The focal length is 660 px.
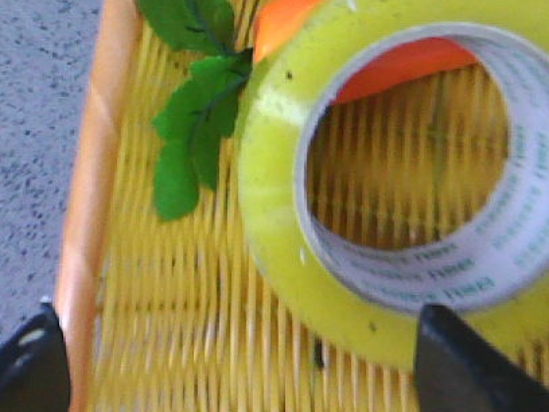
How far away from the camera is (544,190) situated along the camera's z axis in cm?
19.4

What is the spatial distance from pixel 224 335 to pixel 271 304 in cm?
2.1

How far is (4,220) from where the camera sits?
0.863ft

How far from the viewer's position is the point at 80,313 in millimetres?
191

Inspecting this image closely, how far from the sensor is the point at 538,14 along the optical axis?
0.160 meters

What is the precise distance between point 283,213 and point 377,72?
0.292ft

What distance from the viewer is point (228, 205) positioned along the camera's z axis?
9.73 inches

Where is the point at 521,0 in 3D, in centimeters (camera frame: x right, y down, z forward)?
(5.8, -4.8, 15.8)

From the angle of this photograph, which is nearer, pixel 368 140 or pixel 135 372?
pixel 135 372

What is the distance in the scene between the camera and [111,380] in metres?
0.200

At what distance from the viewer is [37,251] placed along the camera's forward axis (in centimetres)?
26.0

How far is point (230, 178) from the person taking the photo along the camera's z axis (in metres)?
0.247

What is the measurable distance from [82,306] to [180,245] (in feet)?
0.163

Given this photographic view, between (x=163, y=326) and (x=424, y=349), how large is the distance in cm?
13.3

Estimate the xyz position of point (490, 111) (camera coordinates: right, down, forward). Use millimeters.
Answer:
(81, -36, 252)

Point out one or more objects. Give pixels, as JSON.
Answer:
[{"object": "thick ring", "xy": [447, 160]}]

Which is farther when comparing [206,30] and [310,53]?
[206,30]

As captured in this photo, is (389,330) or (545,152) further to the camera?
(545,152)
